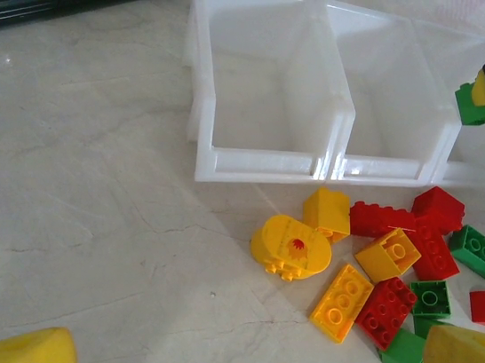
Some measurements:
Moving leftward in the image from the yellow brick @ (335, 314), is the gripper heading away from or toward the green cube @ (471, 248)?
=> away from
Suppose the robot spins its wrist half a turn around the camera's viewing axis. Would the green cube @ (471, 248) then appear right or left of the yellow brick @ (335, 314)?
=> left
